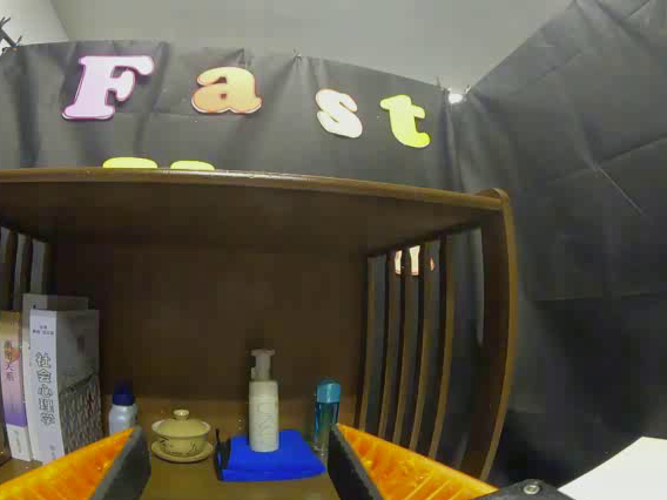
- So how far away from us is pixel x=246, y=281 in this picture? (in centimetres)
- 58.0 centimetres
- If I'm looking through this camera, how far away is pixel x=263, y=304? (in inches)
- 22.9 inches
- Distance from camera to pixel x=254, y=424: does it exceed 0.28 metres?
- Yes
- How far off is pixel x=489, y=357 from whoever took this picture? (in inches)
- 13.0 inches
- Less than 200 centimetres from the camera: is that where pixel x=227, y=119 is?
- Yes
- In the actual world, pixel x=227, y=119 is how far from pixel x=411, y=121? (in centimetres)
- 67.2 centimetres
